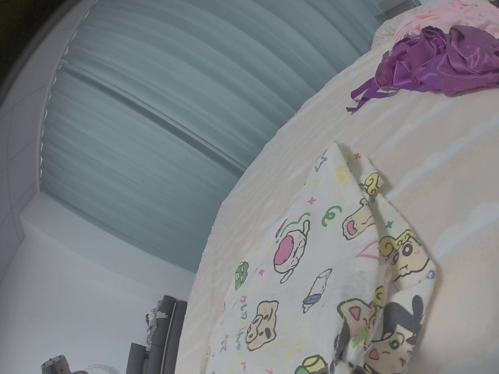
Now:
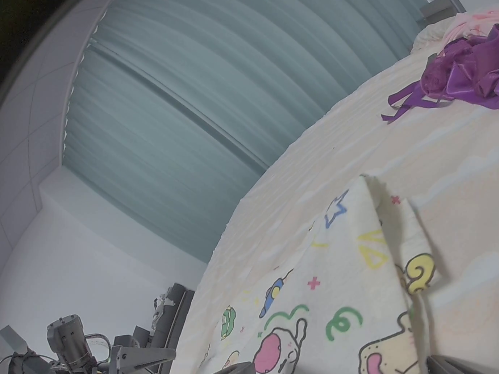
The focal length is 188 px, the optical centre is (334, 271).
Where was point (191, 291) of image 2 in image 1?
[182, 301]
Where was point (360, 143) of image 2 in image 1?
[331, 131]
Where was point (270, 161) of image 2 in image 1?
[247, 161]
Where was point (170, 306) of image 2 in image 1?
[163, 318]
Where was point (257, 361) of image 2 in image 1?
[277, 259]
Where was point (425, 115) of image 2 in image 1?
[379, 103]
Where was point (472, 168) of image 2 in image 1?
[404, 131]
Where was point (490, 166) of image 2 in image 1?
[415, 127]
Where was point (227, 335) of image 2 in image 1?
[242, 284]
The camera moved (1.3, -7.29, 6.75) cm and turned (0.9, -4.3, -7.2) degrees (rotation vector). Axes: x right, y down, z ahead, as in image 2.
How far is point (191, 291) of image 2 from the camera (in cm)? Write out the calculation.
Match in image 1: (182, 301)
Lens distortion: too large to triangulate
Depth by eye ≈ 194.5 cm
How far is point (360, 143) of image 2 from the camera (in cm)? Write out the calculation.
Match in image 1: (331, 131)
Lens distortion: too large to triangulate
Depth by eye ≈ 26.7 cm
